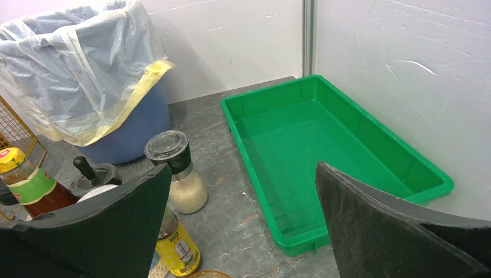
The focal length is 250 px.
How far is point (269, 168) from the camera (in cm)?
46.3
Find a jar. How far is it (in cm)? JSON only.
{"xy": [168, 150], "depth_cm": 34.1}
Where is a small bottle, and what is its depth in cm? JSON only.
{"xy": [43, 196], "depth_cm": 30.9}
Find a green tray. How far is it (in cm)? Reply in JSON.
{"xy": [299, 124], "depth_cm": 55.2}
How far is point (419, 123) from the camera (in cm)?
38.1
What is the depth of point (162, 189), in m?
0.135
